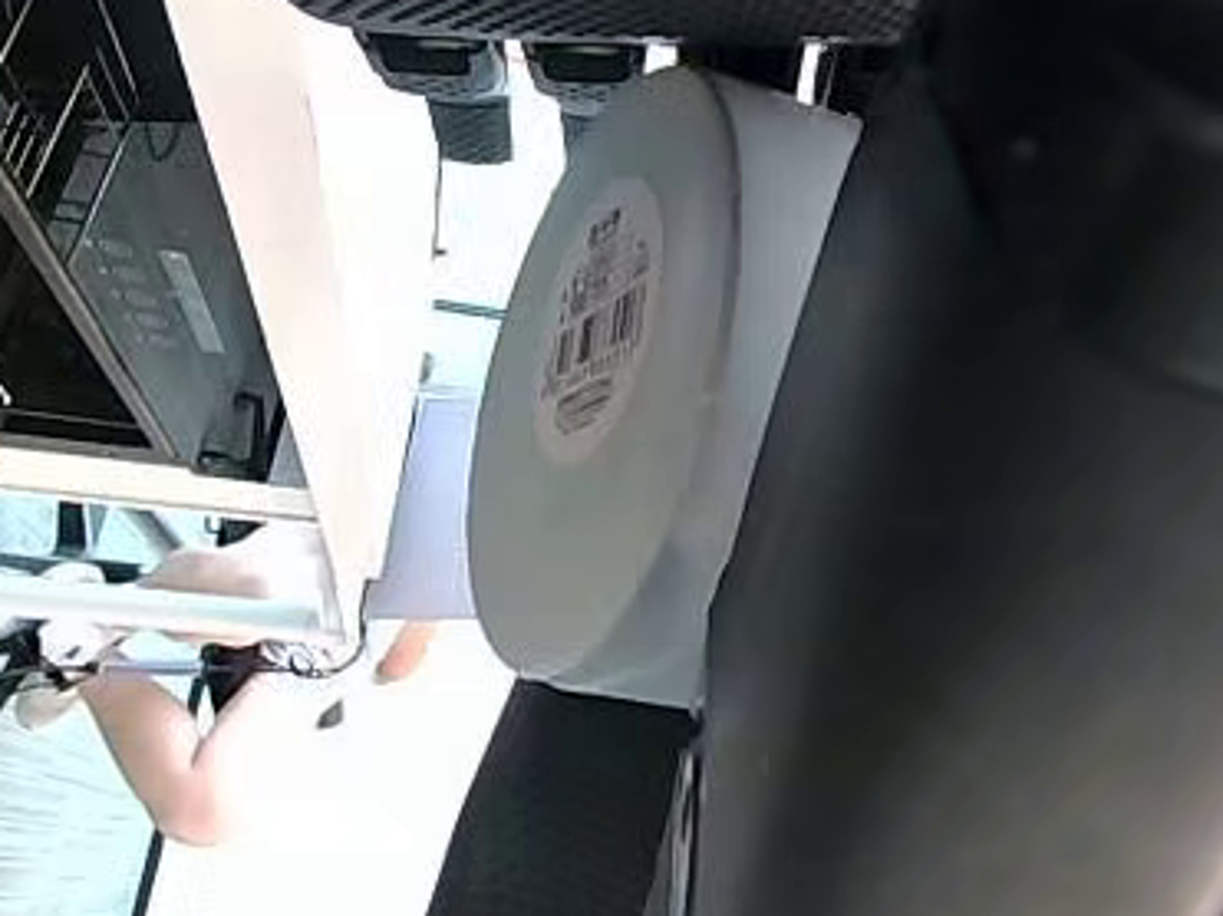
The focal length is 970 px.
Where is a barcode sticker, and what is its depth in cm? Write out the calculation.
Location: (611, 265)
Edges: (569, 464), (632, 178)
Size in the image = √((632 − 569)² + (464 − 178)²) = 293 px
True size ≈ 3.2 cm
Distance from the camera = focal length × true size ÷ size in the image = 970 × 3.2 ÷ 293 = 10.6 cm
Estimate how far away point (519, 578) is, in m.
0.11
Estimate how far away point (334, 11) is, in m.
0.09
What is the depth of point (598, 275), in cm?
10.8
